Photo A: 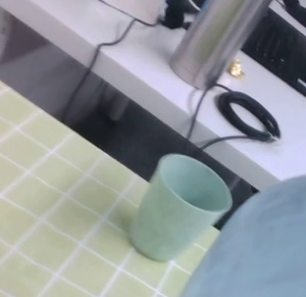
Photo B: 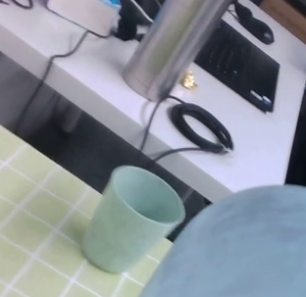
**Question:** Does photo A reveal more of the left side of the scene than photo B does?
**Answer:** yes

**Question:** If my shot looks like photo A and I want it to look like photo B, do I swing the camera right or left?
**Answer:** right

